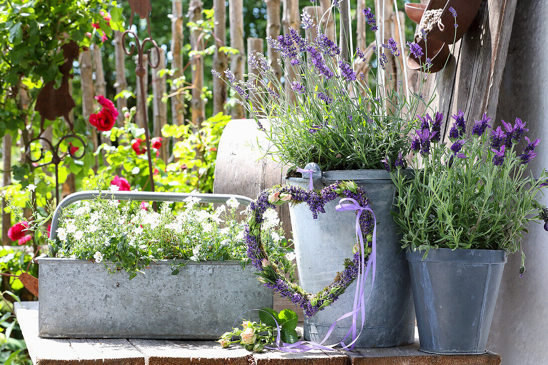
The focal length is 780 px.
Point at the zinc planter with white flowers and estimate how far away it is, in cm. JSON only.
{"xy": [137, 270], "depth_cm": 128.7}
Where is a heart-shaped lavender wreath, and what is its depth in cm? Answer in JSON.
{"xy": [316, 207], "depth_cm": 120.1}
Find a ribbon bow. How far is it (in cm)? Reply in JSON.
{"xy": [356, 296], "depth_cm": 121.0}
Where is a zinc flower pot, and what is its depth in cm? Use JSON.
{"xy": [144, 300], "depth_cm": 130.0}
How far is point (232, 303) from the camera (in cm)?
131.5
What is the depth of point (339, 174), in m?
1.238
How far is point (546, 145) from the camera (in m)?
1.374
